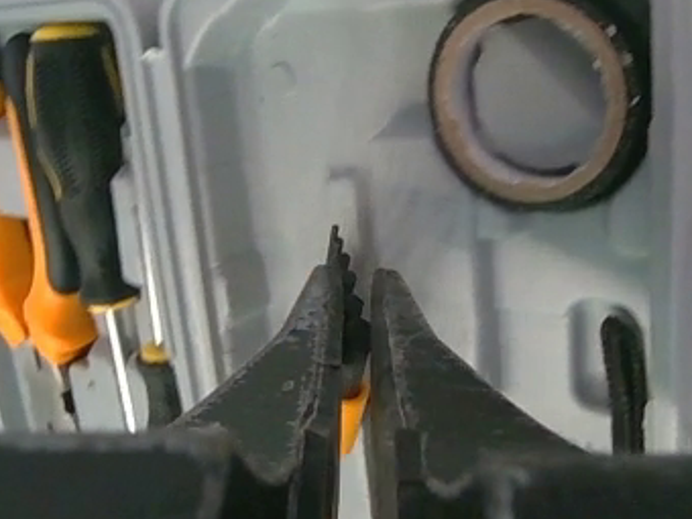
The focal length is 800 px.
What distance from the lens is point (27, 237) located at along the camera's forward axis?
0.282 meters

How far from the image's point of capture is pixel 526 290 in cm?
16.4

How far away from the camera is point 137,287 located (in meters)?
0.242

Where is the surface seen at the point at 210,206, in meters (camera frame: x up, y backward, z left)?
(0.014, -0.204, 0.035)

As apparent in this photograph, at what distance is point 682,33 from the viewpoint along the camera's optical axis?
0.410 ft

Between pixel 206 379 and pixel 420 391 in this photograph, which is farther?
pixel 206 379

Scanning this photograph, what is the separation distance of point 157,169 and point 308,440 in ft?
0.463

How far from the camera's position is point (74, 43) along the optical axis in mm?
216

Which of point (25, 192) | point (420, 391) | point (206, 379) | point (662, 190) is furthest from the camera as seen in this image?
point (25, 192)

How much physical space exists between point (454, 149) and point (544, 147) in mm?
17

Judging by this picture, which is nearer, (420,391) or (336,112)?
(420,391)

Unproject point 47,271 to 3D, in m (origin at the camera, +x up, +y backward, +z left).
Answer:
(-0.003, -0.254, 0.094)

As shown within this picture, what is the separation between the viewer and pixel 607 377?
0.162 m

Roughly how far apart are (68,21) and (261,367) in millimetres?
160

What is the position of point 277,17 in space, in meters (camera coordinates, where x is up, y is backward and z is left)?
(0.058, -0.188, 0.016)

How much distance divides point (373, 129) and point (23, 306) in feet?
0.518

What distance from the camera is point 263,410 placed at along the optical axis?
85mm

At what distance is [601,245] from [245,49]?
3.94 inches

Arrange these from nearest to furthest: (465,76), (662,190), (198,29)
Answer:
(662,190)
(465,76)
(198,29)

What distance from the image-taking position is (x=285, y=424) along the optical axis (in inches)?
3.18

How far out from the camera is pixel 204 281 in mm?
209

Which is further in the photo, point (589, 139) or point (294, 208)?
point (294, 208)

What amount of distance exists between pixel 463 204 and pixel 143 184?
0.304 feet
